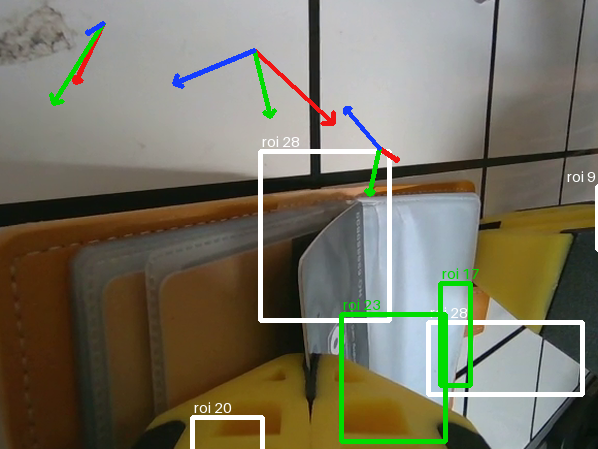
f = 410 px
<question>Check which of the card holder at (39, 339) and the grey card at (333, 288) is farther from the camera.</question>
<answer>The grey card is deeper.</answer>
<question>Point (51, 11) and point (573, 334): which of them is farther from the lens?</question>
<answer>That's point (573, 334).</answer>
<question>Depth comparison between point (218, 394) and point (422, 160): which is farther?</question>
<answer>Point (422, 160) is farther.</answer>
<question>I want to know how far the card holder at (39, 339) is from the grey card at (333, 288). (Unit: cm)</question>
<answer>Roughly 6.8 centimetres.</answer>
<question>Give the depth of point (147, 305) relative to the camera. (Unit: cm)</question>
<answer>It's about 8.0 centimetres away.</answer>
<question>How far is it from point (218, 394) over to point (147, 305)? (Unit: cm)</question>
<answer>Approximately 2.3 centimetres.</answer>
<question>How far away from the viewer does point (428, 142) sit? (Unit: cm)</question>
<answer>The camera is 14.9 centimetres from point (428, 142).</answer>
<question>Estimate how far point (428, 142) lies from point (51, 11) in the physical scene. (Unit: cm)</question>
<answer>My estimate is 11.9 centimetres.</answer>
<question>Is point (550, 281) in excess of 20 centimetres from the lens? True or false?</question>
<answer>false</answer>
